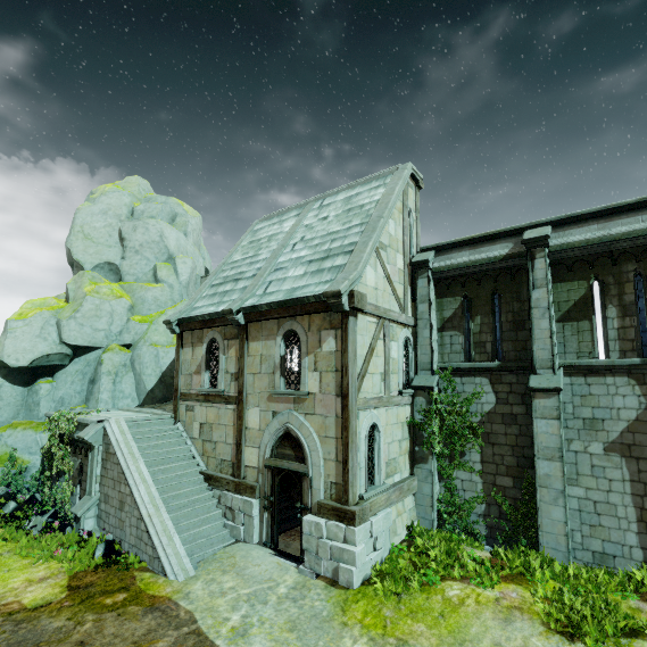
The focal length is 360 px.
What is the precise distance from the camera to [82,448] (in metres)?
13.8

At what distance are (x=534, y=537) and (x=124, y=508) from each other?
12.3 meters

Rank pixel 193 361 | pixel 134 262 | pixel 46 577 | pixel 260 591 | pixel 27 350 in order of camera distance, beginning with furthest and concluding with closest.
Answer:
1. pixel 134 262
2. pixel 27 350
3. pixel 193 361
4. pixel 46 577
5. pixel 260 591

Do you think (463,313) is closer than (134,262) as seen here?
Yes

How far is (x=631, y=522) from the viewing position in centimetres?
917

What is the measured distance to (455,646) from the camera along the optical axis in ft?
22.5

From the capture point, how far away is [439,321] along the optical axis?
43.9ft

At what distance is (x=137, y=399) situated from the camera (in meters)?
18.6

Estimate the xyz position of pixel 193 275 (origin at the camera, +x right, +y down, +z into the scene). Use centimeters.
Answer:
(-846, -308, 2397)

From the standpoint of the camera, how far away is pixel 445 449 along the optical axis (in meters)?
12.3

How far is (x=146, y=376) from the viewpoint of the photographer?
60.9ft

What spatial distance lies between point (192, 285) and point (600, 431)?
2210cm

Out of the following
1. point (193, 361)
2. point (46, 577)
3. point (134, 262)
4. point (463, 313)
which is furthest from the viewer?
point (134, 262)

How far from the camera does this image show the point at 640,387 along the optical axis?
970cm

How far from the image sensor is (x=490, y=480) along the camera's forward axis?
11313 millimetres

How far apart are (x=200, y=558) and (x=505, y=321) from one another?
1191cm

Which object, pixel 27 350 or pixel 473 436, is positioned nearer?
pixel 473 436

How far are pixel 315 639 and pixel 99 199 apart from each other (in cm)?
2672

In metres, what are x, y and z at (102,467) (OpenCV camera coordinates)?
(-7.50, 4.93, 12.21)

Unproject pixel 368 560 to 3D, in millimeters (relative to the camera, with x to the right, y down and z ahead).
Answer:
(1160, 6031, 9005)

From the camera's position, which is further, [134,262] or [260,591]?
[134,262]

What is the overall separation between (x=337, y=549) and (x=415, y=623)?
7.43ft

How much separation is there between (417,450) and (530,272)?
22.5 ft
